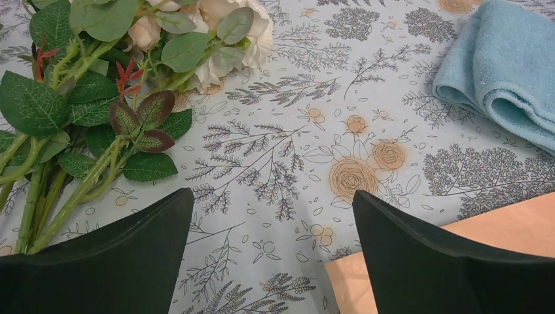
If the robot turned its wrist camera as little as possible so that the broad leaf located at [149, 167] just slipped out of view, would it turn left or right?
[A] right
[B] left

[A] right

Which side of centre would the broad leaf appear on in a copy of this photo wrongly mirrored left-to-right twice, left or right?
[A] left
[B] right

[A] left

